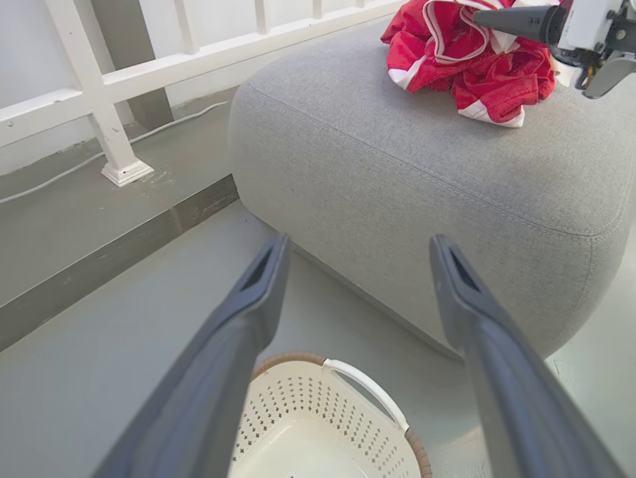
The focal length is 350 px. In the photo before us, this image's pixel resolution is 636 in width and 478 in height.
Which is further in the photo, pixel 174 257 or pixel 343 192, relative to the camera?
pixel 174 257

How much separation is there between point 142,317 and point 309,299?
0.898 ft

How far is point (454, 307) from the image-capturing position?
0.274 feet

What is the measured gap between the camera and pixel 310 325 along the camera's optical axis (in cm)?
58.9

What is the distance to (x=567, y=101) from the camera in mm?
413

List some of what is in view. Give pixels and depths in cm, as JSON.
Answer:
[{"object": "grey seat", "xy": [433, 181], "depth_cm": 35.6}, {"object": "white railing", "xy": [105, 88], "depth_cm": 59.7}]

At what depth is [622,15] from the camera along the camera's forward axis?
0.187 meters

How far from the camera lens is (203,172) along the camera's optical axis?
2.401ft

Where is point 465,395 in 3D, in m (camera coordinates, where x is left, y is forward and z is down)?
(-0.224, 0.515, 0.238)

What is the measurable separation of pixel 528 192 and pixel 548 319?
13.5 centimetres

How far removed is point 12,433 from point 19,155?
0.545 metres

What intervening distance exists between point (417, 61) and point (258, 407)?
0.440 meters

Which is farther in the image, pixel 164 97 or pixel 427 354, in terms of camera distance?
pixel 164 97

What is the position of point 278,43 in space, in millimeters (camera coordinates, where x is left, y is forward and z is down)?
(93, 814, -465)

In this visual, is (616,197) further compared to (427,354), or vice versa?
(427,354)

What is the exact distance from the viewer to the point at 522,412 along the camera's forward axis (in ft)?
0.193

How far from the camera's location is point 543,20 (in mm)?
236

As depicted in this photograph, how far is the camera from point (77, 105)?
579 mm
